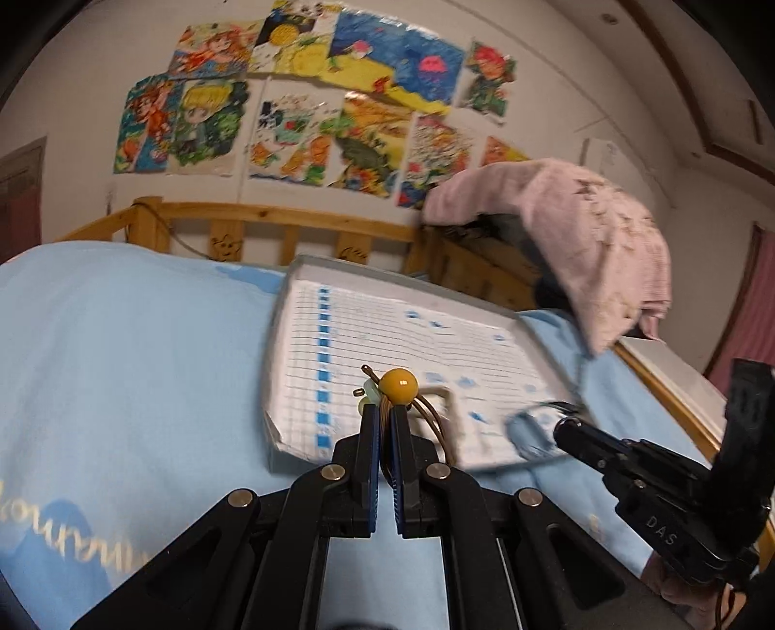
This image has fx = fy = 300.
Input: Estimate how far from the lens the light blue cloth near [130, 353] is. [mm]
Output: 158 mm
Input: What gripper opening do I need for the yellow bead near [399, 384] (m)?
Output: 0.018 m
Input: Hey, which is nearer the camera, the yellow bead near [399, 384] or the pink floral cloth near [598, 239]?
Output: The yellow bead
